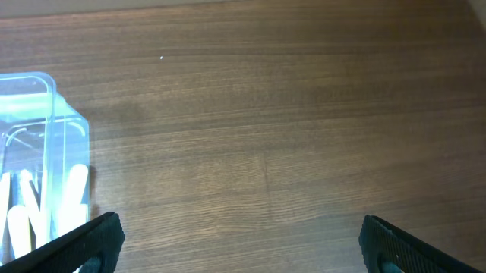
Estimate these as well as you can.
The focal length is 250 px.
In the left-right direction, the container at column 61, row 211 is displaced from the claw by twenty-two centimetres left.
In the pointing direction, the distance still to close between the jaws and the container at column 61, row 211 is sixteen centimetres.
